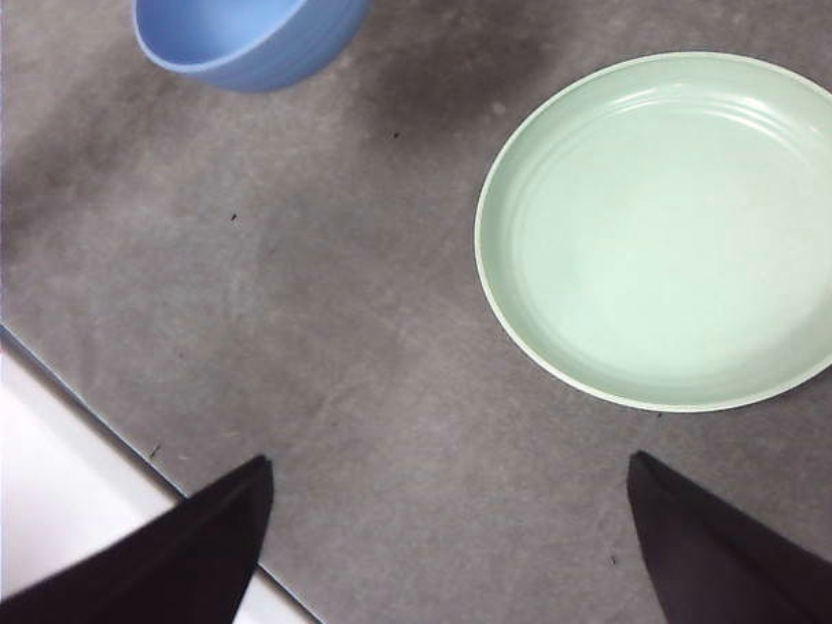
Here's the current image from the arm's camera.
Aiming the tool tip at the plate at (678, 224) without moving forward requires 12.2 cm to the right and 0.2 cm up.
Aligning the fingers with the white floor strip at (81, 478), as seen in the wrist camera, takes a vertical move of 14.9 cm down.
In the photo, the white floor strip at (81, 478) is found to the left of the gripper.
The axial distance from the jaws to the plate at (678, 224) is 22.4 cm.
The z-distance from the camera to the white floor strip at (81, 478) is 37.4 cm.
